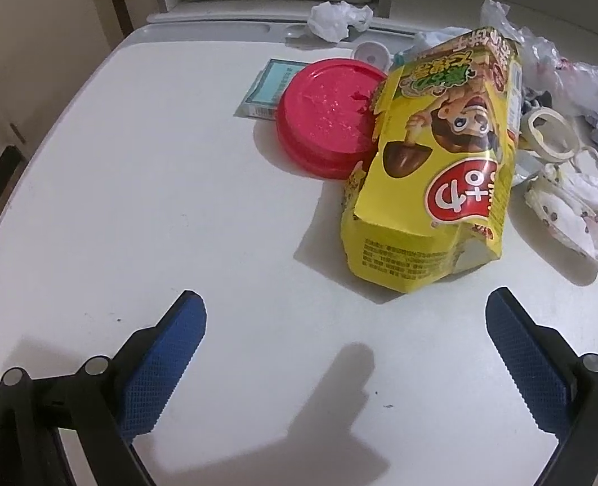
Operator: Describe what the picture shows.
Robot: Two blue-padded gripper fingers reach over a white surface holding a crumpled yellow package with a cartoon character, a round red lid, a small teal packet, and assorted crumpled white and clear items.
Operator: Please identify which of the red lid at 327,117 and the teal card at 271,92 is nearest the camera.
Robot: The red lid.
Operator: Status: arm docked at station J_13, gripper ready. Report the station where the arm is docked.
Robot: The arm is docked at station J_13.
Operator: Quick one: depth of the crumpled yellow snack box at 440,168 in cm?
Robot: 13.9 cm.
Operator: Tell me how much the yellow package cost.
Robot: I can't tell what the yellow package cost from the photo.
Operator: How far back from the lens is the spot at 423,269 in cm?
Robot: 14.7 cm.
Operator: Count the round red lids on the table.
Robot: One red lid.
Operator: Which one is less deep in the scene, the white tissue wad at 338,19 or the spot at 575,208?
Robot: The spot at 575,208.
